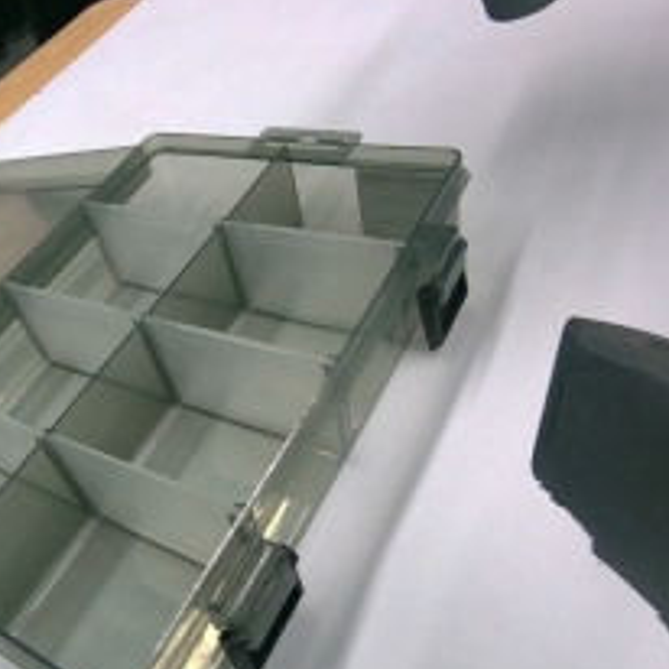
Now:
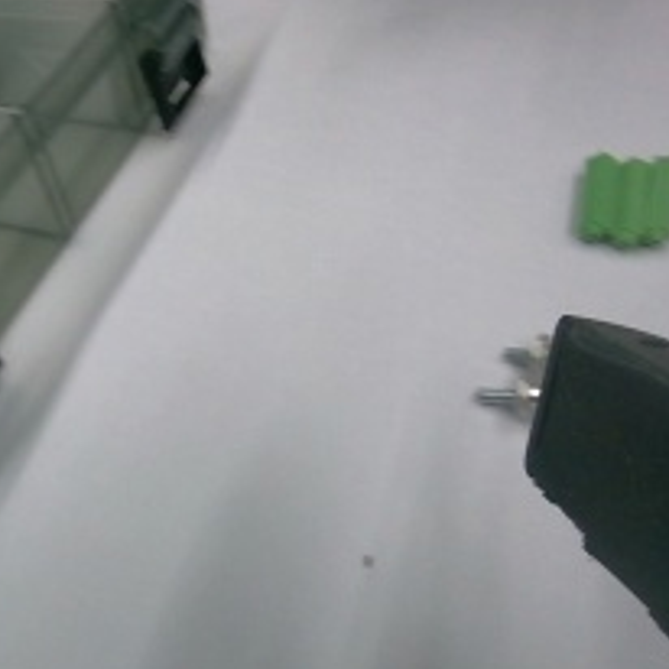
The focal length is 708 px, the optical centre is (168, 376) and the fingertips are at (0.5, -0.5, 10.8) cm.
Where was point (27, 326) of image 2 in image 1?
[317, 548]
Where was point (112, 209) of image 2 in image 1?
[386, 426]
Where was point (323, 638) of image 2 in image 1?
out of view
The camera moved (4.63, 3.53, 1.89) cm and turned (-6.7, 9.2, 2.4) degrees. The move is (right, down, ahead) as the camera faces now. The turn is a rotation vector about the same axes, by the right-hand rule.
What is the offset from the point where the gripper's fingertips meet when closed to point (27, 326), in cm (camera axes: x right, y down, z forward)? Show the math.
In image 1: (317, 548)
Lens distortion: small
Without the rotation = (317, 548) rotated by (6.7, -9.2, -2.4) degrees = (204, 456)
Parallax in x = 204 - 27 = 177 px
Pixels from centre = 204 - 168 = 36 px
Depth = (focal length · move right - pixels from centre · move ahead) / parallax = (708 · 4.63 - 36 · 1.89) / 177 = (3278.04 - 68.04) / 177 = 3210 / 177 = 18.1 cm
Right of the camera = (x - centre x) · depth / focal length = (27 - 168) · 18.1 / 708 = -3.6 cm
Down from the camera = (y - centre y) · depth / focal length = (326 - 376) · 18.1 / 708 = -1.3 cm
Offset = (right, down, depth) - fingertips = (-3.6, -1.3, 18.1) - (0.5, -0.5, 10.8) = (-4.1, -0.8, 7.3) cm
Between the fingers? no
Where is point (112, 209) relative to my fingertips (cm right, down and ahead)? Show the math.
In image 1: (386, 426)
Lens distortion: small
Without the rotation = (386, 426) rotated by (6.7, -9.2, -2.4) degrees = (266, 336)
Parallax in x = 266 - 112 = 154 px
Pixels from centre = 266 - 168 = 98 px
Depth = (focal length · move right - pixels from centre · move ahead) / parallax = (708 · 4.63 - 98 · 1.89) / 154 = (3278.04 - 185.22) / 154 = 3092.82 / 154 = 20.1 cm
Right of the camera = (x - centre x) · depth / focal length = (112 - 168) · 20.1 / 708 = -1.6 cm
Down from the camera = (y - centre y) · depth / focal length = (209 - 376) · 20.1 / 708 = -4.7 cm
Offset = (right, down, depth) - fingertips = (-1.6, -4.7, 20.1) - (0.5, -0.5, 10.8) = (-2.1, -4.2, 9.3) cm
Between the fingers? no
